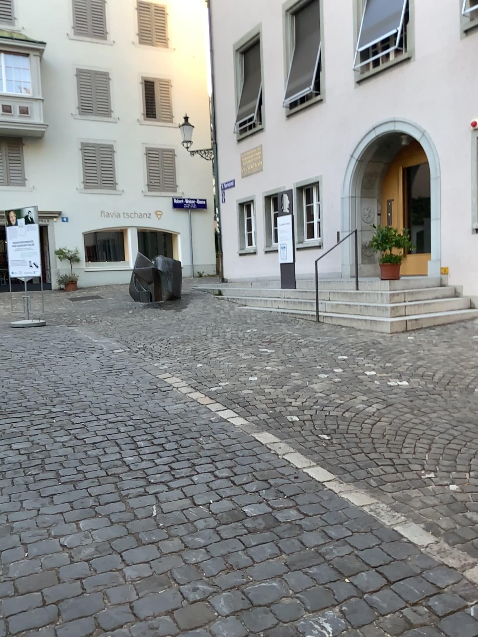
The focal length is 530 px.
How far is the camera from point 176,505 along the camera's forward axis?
2.81 m

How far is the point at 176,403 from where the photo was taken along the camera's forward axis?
185 inches

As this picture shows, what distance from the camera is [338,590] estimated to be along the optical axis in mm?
2115

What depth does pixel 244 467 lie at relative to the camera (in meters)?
3.31

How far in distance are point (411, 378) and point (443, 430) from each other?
1.08 m

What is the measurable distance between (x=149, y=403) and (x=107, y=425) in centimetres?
65

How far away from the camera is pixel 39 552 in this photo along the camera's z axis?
2371 mm

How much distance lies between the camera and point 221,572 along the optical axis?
7.31 ft

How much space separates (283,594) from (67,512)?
1.24 meters

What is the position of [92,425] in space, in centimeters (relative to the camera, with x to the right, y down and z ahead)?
(-113, 88, 410)

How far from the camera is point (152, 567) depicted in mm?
2266

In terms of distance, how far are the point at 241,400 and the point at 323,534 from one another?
2.16 metres

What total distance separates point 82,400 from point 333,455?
241 centimetres

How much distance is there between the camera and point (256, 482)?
3100mm

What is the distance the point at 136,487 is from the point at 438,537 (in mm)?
1607

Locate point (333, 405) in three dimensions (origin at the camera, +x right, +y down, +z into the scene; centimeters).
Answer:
(80, 79, 444)

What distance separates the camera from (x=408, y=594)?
2.09m

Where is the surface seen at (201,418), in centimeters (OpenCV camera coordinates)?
(-30, 88, 434)
